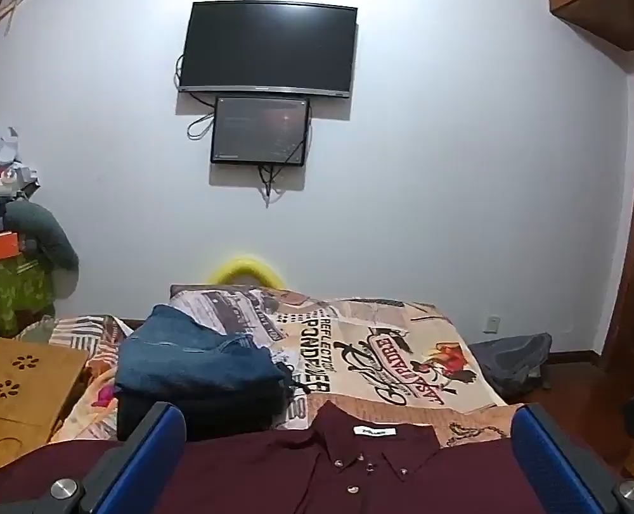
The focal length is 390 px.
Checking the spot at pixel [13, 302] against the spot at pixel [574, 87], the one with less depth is the spot at pixel [13, 302].
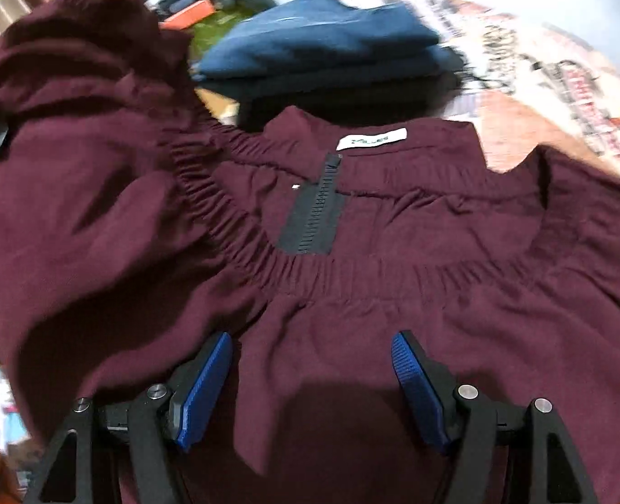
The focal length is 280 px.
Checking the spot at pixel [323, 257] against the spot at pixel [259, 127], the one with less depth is the spot at pixel [323, 257].
